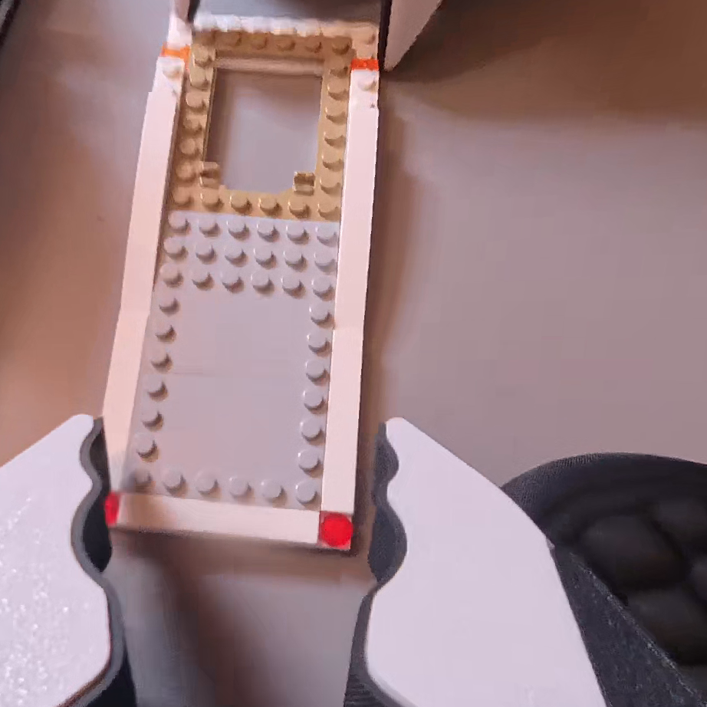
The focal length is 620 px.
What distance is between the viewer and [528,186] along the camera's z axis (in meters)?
0.201

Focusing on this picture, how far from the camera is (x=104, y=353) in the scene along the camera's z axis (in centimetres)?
15.9

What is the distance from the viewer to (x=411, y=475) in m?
0.108

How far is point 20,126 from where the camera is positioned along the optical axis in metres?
0.186

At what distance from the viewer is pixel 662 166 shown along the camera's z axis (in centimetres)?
21.0

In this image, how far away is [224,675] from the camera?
12.8 cm

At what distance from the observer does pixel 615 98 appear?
0.219 metres

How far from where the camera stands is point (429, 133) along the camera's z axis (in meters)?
0.205
